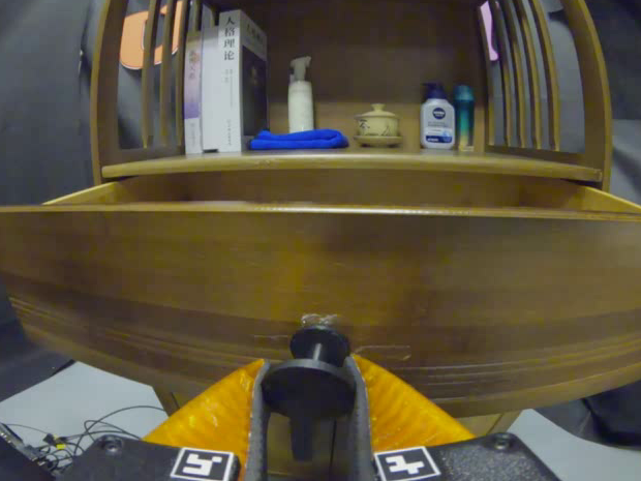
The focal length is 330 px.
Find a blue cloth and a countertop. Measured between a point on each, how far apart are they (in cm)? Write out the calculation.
Blue cloth: at (298, 139), depth ≈ 48.1 cm
Countertop: at (356, 162), depth ≈ 27.7 cm
Difference in the image plane ≈ 10.9 cm
Depth difference = 48.1 − 27.7 = 20.4 cm
Distance = √(difference in the image plane² + depth difference²) = √(10.9² + 20.4²) = 23.1 cm
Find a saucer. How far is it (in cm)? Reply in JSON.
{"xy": [377, 125], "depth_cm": 52.1}
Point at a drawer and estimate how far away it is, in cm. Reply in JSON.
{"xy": [356, 283], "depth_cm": 13.2}
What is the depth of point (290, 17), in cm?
54.0
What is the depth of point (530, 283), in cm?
12.3
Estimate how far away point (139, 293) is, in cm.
14.8
